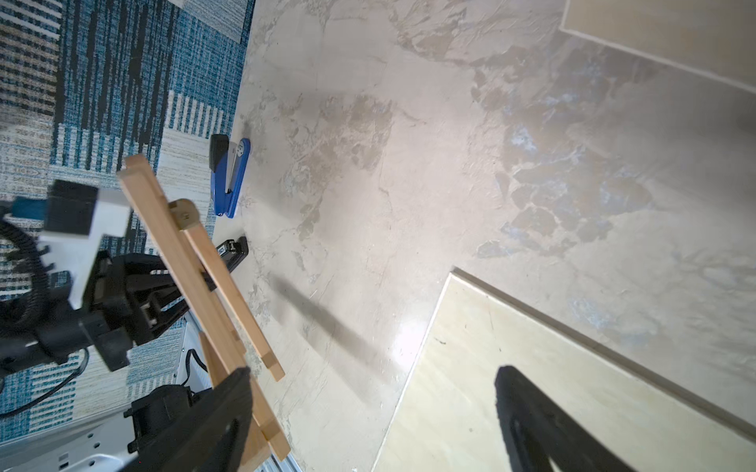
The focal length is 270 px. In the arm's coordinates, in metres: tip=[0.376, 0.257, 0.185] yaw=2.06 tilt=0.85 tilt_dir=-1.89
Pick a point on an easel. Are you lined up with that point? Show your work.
Easel: at (192, 260)
Spot straight below the gripper: (495, 318)
Gap right in the image ≈ -0.173 m
Gap up in the image ≈ 0.042 m
Image right, in the arm's axes = (cos(yaw), sin(yaw)) = (cos(2.06), sin(2.06)) = (-0.470, 0.883)
Image up, in the arm's axes = (-sin(yaw), cos(yaw)) = (-0.883, -0.470)
Move = gap right · image right + gap up · image up = -0.173 · (-0.470, 0.883) + 0.042 · (-0.883, -0.470) = (0.044, -0.172) m
New position = tip + move = (0.376, 0.257) + (0.044, -0.172) = (0.420, 0.085) m
Length of the move = √(0.044² + (-0.172)²) = 0.178 m
Lined up (within 0.02 m)? 0.178 ≥ 0.02, so no
